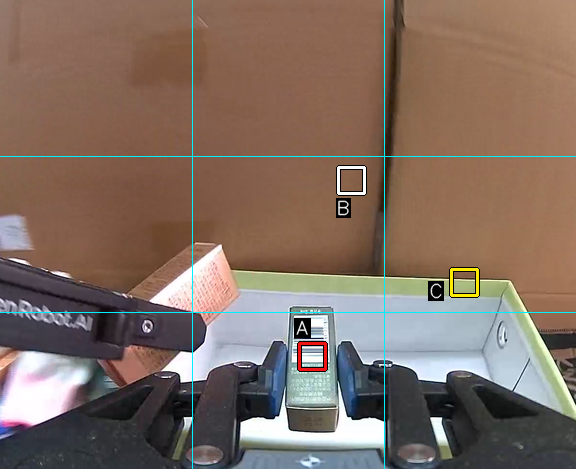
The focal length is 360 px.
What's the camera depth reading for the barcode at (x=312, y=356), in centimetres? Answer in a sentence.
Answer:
The distance between the camera and the barcode at (x=312, y=356) comes out to 12 cm.
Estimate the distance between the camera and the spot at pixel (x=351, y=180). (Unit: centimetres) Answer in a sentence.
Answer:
From where the picture was taken, the spot at pixel (x=351, y=180) is about 28 cm away.
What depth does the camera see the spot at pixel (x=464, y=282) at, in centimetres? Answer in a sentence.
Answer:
The spot at pixel (x=464, y=282) has a depth from the camera of 28 cm.
